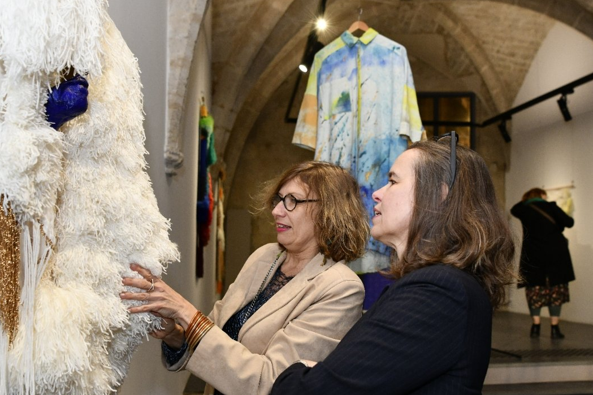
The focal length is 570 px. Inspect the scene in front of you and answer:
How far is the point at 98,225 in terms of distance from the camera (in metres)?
0.98

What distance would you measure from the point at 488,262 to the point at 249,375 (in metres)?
0.62

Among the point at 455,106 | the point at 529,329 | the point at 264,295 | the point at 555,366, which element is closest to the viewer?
the point at 264,295

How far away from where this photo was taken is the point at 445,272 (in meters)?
1.10

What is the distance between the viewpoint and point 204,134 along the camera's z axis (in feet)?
14.7

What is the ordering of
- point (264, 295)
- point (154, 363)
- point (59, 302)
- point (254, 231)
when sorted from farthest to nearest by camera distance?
point (254, 231), point (154, 363), point (264, 295), point (59, 302)

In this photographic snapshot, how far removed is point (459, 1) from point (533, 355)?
270 inches

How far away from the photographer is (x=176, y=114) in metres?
2.84

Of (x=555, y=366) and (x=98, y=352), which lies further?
(x=555, y=366)

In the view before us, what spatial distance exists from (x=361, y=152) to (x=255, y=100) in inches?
295

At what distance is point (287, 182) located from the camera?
1.79 metres

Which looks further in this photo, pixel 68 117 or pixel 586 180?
pixel 586 180

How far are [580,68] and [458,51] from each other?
291cm

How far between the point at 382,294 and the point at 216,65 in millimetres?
5811

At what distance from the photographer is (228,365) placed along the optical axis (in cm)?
135

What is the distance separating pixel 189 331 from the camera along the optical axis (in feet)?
4.44

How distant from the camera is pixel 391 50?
126 inches

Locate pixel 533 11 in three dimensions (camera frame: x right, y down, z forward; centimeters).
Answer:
(390, -304, 927)

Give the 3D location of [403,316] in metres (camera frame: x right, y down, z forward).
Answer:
(0.20, 0.23, 1.06)

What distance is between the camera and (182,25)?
2963 millimetres

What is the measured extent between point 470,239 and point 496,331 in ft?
22.9

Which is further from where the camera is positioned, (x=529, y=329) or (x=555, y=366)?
(x=529, y=329)

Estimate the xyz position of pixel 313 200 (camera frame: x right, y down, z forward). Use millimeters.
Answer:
(52, 9, 1708)
